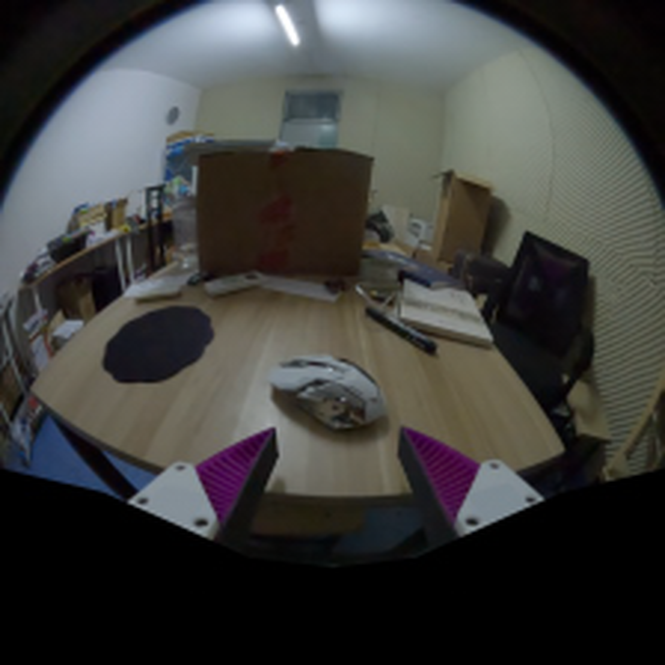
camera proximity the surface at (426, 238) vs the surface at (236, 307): The surface at (236, 307).
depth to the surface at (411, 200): 131 inches.
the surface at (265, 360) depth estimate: 13 inches.
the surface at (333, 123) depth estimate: 111 inches.
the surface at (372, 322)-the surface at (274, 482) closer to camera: The surface at (274, 482).
